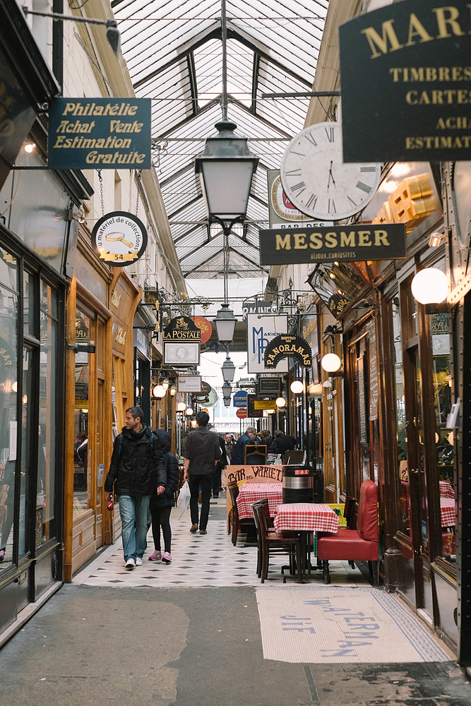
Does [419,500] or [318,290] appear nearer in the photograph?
[419,500]

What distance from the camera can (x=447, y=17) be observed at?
3586 mm

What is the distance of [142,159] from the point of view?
534 cm

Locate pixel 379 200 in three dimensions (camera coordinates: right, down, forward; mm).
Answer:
(1560, -1656, 7555)

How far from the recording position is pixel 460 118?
347 cm

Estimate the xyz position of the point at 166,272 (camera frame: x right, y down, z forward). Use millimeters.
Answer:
(-2330, -2698, 23484)

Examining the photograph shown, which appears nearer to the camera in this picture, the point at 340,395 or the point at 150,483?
the point at 150,483

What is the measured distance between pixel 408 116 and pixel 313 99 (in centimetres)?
973

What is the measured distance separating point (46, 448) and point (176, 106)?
10.8m

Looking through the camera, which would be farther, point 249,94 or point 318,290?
point 249,94

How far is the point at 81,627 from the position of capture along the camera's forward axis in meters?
5.94

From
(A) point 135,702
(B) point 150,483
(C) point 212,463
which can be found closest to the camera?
(A) point 135,702

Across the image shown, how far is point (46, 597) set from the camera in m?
6.84

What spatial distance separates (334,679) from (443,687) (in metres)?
0.70

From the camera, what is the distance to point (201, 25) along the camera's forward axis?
13203 millimetres

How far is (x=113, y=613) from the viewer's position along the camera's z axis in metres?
6.44

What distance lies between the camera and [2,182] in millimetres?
5289

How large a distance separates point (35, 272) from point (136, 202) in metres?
8.42

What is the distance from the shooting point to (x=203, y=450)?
11.7 meters

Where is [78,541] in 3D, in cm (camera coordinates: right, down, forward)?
(-192, 230, 854)

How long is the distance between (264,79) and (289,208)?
19.1ft

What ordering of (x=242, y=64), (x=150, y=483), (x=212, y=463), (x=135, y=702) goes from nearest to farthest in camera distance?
(x=135, y=702) < (x=150, y=483) < (x=212, y=463) < (x=242, y=64)

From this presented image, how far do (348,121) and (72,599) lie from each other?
546cm
